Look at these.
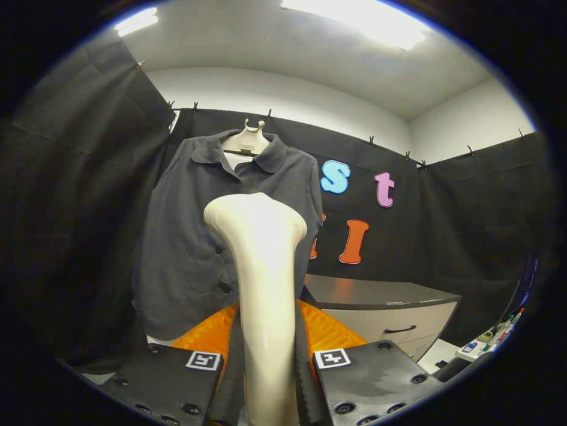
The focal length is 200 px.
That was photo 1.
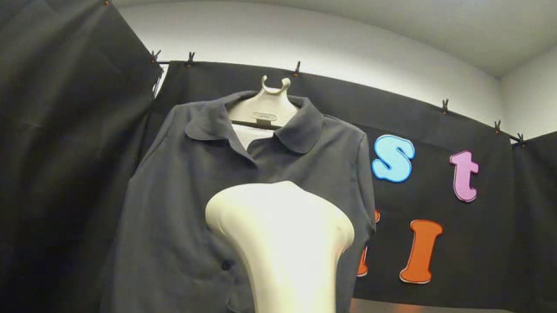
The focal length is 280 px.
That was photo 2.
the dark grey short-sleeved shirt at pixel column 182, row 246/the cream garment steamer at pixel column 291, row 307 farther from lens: dark grey short-sleeved shirt
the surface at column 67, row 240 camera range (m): 0.75
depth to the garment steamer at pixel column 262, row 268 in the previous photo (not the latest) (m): 0.12
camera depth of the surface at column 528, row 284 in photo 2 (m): 0.85
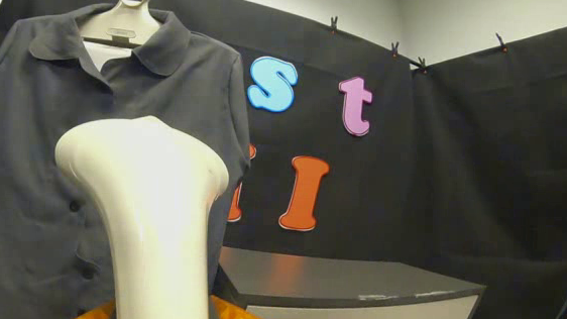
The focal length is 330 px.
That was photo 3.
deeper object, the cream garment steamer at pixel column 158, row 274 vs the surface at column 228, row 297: surface at column 228, row 297
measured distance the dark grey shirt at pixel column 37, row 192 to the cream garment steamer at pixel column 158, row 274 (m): 0.37
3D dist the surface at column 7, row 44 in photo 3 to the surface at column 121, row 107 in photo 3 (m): 0.26
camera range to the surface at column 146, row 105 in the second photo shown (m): 1.39
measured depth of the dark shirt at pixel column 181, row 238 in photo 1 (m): 0.42
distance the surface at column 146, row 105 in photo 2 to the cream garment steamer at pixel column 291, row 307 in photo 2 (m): 1.53
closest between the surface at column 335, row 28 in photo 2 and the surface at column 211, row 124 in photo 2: surface at column 211, row 124 in photo 2
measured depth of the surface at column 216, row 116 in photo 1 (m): 1.33
